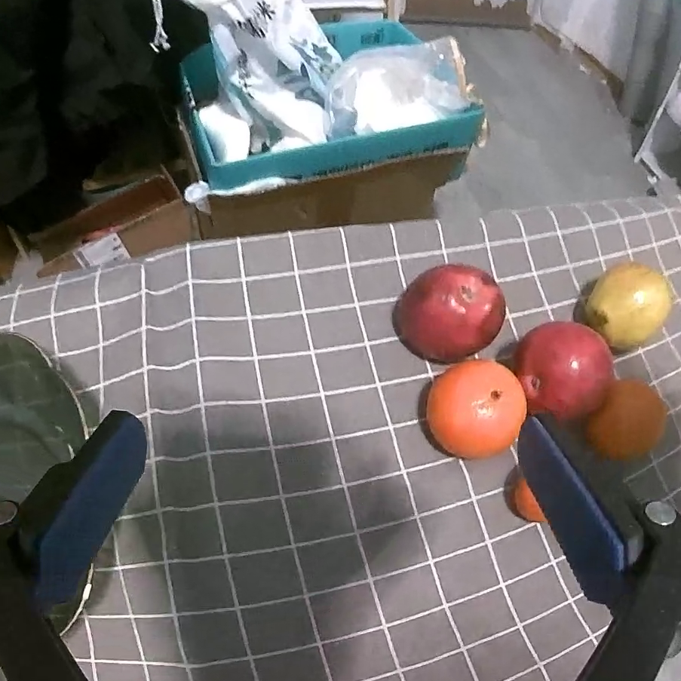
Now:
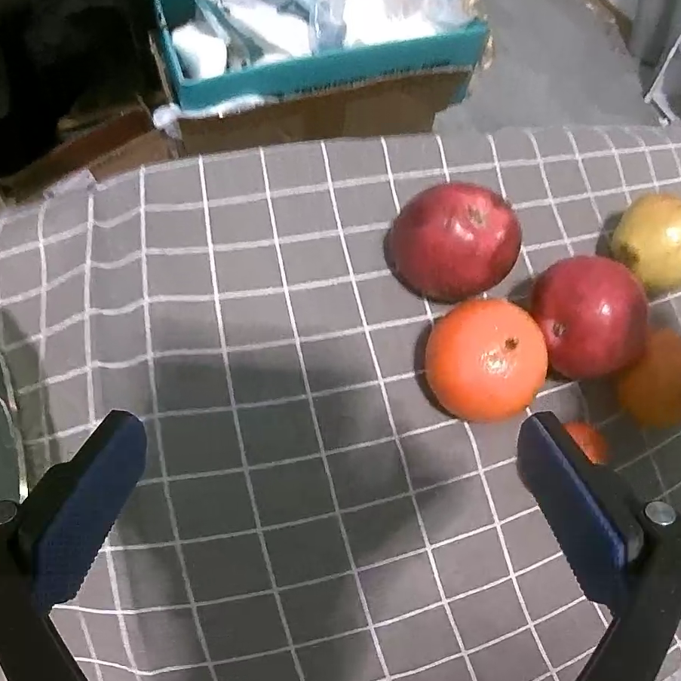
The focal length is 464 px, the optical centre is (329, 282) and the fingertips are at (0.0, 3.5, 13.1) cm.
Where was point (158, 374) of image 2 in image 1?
[209, 420]
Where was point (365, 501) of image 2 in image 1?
[379, 523]
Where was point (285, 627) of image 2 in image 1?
[313, 628]
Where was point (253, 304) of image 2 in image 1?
[285, 364]
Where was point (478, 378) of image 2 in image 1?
[470, 422]
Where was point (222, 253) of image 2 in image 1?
[258, 321]
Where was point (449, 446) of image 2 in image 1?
[446, 478]
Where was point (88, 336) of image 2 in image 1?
[147, 388]
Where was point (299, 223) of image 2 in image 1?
[322, 297]
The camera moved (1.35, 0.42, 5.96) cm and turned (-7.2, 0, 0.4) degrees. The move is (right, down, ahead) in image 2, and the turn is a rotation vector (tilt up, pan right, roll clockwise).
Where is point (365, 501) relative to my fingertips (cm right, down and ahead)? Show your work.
In image 1: (379, 523)
Lens distortion: too large to triangulate
Depth by eye ≈ 21.9 cm
Right of the camera ≈ 1.8 cm
Down from the camera ≈ 11.3 cm
From the fingertips = (right, down, depth) - fingertips = (1.8, 11.3, 21.9) - (0.0, 3.5, 13.1) = (1.8, 7.8, 8.8) cm
Between the fingers? no
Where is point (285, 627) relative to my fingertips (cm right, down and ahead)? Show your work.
In image 1: (313, 628)
Lens distortion: noticeable, but triangulation still works here
Without the rotation = (313, 628) rotated by (7.2, 0, -0.4) degrees = (316, 545)
Parallax in y = 545 - 627 = -82 px
Pixels from centre = 545 - 282 = 263 px
Depth = (focal length · move down - pixels from centre · move ahead) / parallax = (464 · 0.42 - 263 · 5.96) / (-82) = (194.88 - 1567.48) / (-82) = -1372.6 / (-82) = 16.7 cm
Right of the camera ≈ -2.0 cm
Down from the camera ≈ 15.7 cm
From the fingertips = (right, down, depth) - fingertips = (-2.0, 15.7, 16.7) - (0.0, 3.5, 13.1) = (-2.0, 12.2, 3.6) cm
Between the fingers? no
